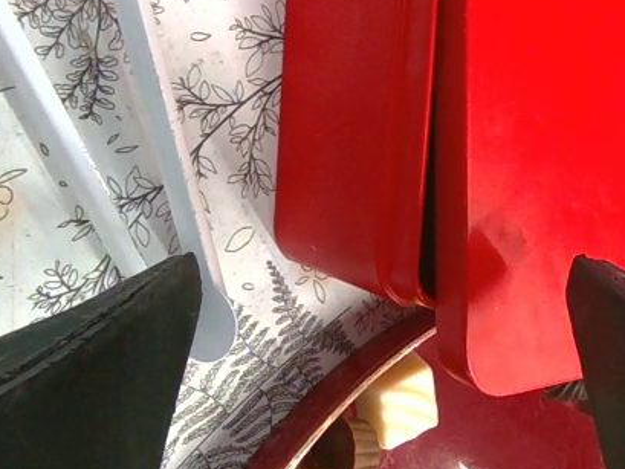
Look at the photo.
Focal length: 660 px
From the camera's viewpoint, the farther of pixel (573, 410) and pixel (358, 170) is pixel (573, 410).
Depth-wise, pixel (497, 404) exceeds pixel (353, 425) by 6.4 centimetres.
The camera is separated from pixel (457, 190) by 14.9 centimetres.
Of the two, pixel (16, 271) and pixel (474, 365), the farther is pixel (16, 271).
